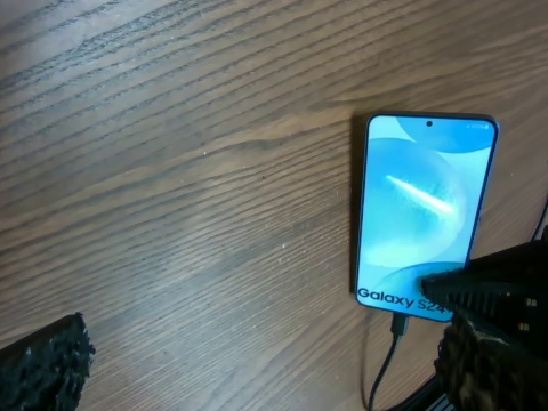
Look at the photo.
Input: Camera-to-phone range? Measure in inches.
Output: 9.1
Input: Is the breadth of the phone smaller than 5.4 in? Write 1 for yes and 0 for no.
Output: 1
